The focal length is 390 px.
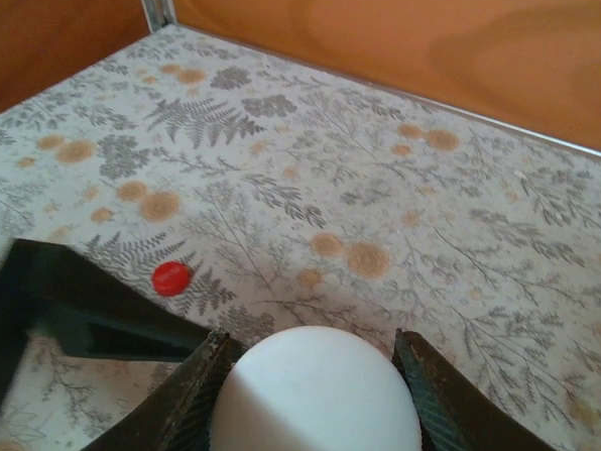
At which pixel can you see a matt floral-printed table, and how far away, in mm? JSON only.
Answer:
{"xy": [381, 179], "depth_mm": 425}

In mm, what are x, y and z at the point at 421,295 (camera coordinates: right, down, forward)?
(102, 59, 333)

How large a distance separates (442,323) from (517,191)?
0.190 m

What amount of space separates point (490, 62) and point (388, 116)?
142mm

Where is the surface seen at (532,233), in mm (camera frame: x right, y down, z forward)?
(224, 8, 375)

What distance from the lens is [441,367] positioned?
0.076 meters

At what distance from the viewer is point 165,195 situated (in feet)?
1.348

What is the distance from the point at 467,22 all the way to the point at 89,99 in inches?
19.63

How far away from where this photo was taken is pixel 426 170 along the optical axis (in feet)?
1.424

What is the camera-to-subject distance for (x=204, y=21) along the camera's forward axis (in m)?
0.694

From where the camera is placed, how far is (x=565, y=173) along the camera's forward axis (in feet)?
1.408

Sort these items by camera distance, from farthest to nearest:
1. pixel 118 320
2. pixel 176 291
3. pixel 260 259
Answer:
pixel 260 259
pixel 176 291
pixel 118 320

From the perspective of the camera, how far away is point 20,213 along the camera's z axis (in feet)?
1.301

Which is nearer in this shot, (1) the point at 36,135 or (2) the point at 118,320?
(2) the point at 118,320

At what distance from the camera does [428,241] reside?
36.9 cm

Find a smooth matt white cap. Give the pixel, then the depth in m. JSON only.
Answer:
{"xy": [316, 396], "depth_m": 0.067}

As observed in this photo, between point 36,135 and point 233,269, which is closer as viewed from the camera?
point 233,269

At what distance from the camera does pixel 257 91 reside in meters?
0.537

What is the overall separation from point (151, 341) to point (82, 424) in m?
0.191
